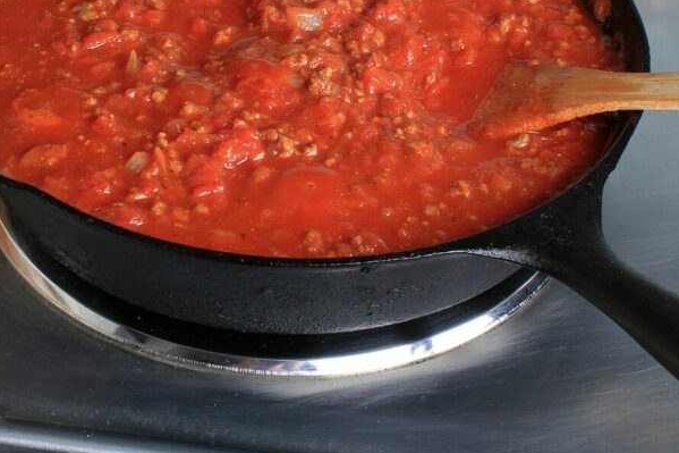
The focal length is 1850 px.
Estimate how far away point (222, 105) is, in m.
0.769
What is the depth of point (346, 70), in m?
0.787
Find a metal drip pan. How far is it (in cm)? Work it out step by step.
Pixel: (261, 346)
Edges: (16, 269), (506, 319)
Span in the image = √((506 − 16)² + (319 − 269)²) = 493 px
Real span ≈ 20.0 cm
Depth = focal length × real span ÷ span in the image = 1850 × 20.0 ÷ 493 = 75.1 cm
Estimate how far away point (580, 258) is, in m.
0.686
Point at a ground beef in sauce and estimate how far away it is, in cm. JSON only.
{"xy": [278, 65], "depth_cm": 78.3}
